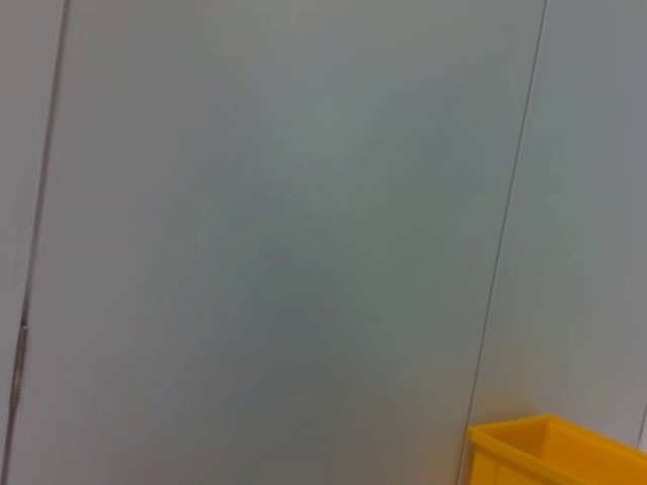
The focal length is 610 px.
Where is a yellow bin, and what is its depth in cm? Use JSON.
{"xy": [501, 457], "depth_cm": 54.2}
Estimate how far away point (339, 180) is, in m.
0.442
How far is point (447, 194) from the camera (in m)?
0.513
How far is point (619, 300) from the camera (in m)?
0.735
